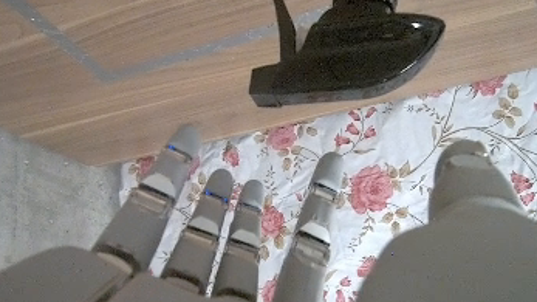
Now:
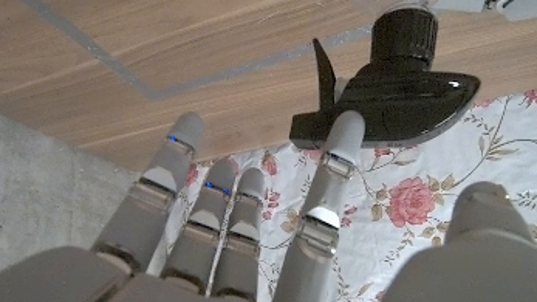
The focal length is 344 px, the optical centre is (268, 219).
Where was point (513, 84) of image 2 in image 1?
[460, 75]
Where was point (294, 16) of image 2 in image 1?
out of view
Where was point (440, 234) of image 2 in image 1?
[398, 219]
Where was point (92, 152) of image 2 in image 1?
[38, 142]
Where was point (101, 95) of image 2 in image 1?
[47, 75]
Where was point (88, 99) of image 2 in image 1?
[33, 80]
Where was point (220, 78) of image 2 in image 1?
[178, 59]
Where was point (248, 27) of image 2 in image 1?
[207, 3]
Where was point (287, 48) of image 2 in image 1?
[247, 29]
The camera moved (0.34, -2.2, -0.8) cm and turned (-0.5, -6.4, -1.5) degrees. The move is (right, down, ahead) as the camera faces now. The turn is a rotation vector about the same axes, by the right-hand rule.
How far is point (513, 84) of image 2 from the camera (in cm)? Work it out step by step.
Match in image 1: (460, 75)
Lens distortion: small, but non-square pixels can throw off triangulation
Depth by eye ≈ 53.7 cm
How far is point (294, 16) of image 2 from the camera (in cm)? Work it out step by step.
Match in image 1: out of view, so can't triangulate
Depth by eye ≈ 36.6 cm
